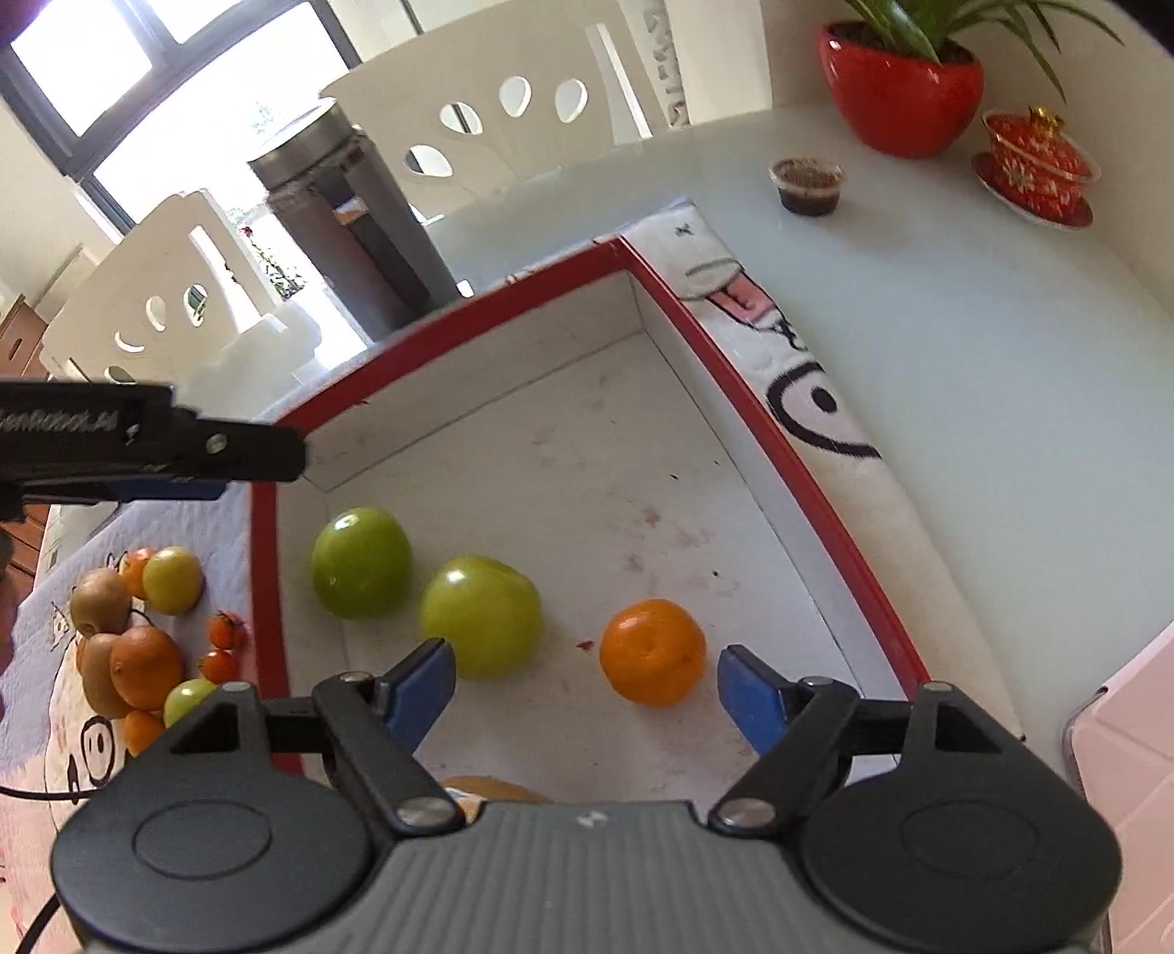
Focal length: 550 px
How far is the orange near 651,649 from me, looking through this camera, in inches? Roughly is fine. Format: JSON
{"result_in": 7}
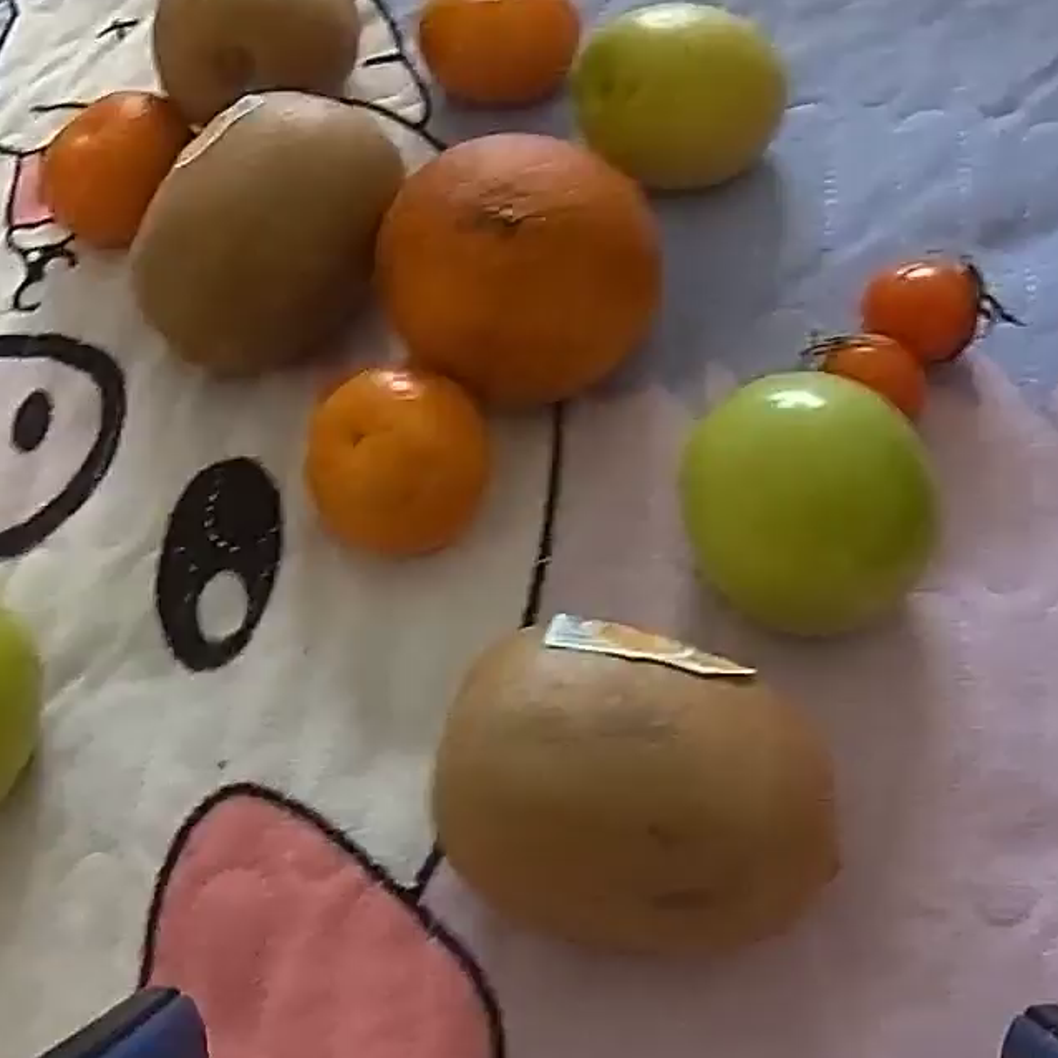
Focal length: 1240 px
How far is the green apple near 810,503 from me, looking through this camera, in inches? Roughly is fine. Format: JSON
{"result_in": 8}
